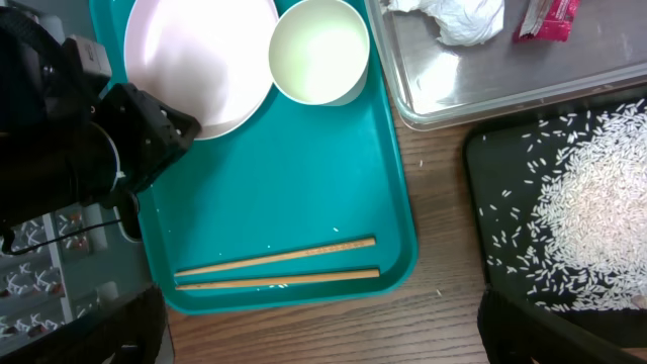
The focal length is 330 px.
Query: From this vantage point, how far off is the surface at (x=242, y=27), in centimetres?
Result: 34.0 cm
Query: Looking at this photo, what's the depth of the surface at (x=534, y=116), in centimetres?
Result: 27.5 cm
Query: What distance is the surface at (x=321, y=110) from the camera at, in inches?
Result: 12.8 in
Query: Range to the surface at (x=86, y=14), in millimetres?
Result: 370 mm
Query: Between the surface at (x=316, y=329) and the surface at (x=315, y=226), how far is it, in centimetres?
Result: 11.3 cm
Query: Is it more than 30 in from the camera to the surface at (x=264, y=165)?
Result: no
